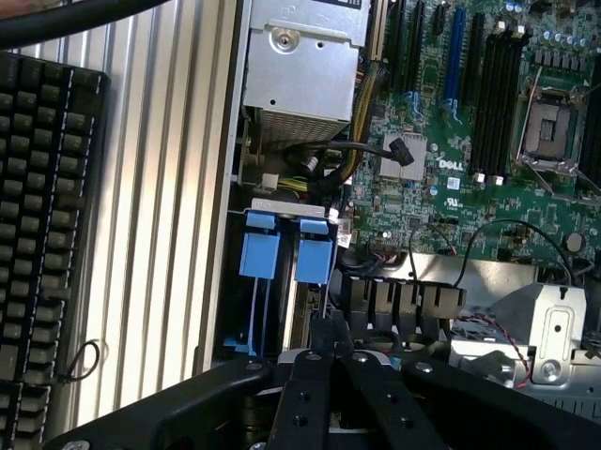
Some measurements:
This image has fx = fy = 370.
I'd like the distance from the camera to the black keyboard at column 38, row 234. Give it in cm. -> Somewhere near 32.5 centimeters.
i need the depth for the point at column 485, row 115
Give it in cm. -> The depth is 37.8 centimeters.
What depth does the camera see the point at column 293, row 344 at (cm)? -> It's roughly 23.6 centimeters from the lens.
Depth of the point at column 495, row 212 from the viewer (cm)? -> The depth is 38.6 centimeters.
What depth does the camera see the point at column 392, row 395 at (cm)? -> Approximately 8.8 centimeters.
